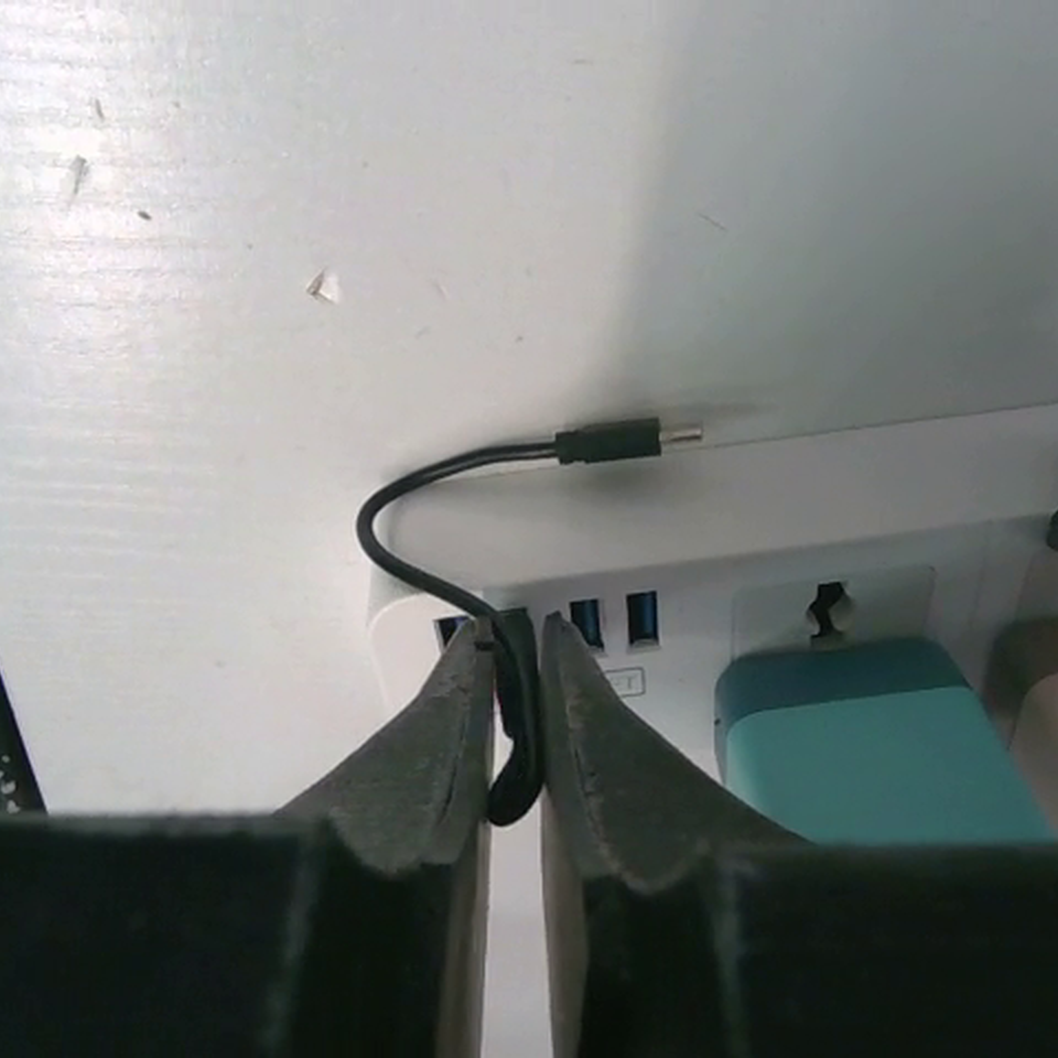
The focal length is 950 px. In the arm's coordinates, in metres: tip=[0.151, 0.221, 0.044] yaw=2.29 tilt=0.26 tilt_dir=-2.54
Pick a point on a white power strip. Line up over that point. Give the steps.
White power strip: pixel (893, 512)
Spot straight below the gripper: (517, 609)
Gap right in the image: about 0.061 m
Gap up in the image: about 0.014 m
Image right, in the arm's axes = (cos(yaw), sin(yaw)) = (cos(2.29), sin(2.29)) = (-0.659, 0.752)
Image up, in the arm's axes = (-sin(yaw), cos(yaw)) = (-0.752, -0.659)
Move = gap right * image right + gap up * image up = 0.061 * (-0.659, 0.752) + 0.014 * (-0.752, -0.659) = (-0.051, 0.037) m
Target = tip + move = (0.151, 0.221) + (-0.051, 0.037) = (0.100, 0.258) m
Length of the move = sqrt((-0.051)^2 + 0.037^2) = 0.063 m
Already lined up (within 0.02 m)? 0.063 >= 0.02, so no
